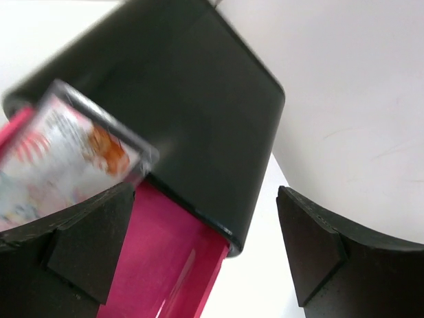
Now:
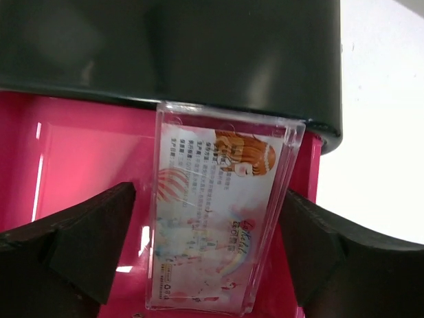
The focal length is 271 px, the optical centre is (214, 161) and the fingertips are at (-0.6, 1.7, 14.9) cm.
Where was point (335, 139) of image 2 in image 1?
[236, 251]
